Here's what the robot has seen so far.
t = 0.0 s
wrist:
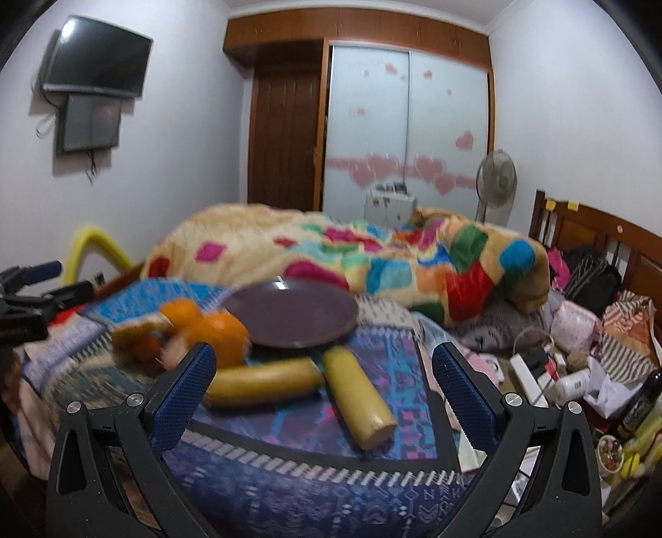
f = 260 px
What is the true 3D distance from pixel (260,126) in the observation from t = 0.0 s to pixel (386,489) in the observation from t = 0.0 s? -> 10.1 ft
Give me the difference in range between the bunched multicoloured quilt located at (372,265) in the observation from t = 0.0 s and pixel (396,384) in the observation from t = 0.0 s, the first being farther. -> 1.4 ft
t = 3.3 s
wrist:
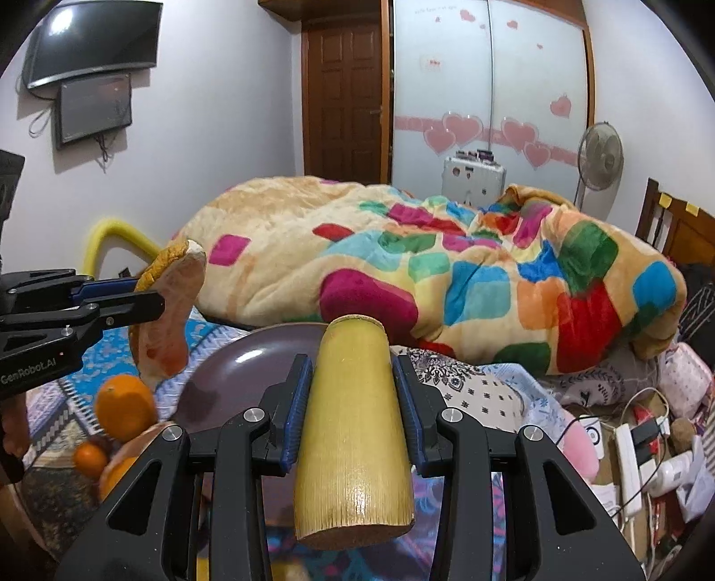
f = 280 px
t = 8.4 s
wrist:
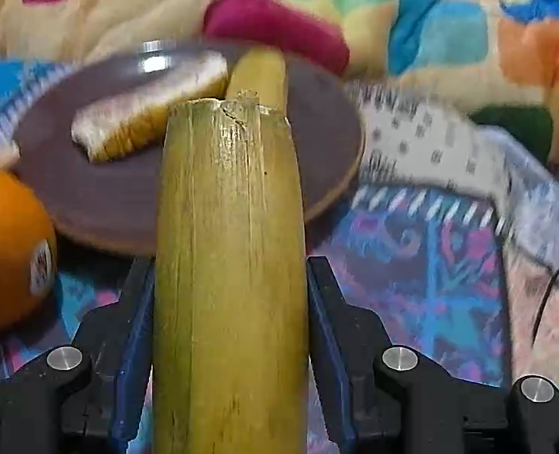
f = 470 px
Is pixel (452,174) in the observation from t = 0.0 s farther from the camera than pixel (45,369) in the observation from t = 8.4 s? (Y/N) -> Y
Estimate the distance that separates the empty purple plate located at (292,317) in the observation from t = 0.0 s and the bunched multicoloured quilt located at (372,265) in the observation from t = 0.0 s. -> 1.2 ft
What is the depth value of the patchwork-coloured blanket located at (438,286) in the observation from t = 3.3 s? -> 1.4 ft
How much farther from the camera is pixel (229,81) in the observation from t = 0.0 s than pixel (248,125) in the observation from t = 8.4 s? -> 6.1 ft
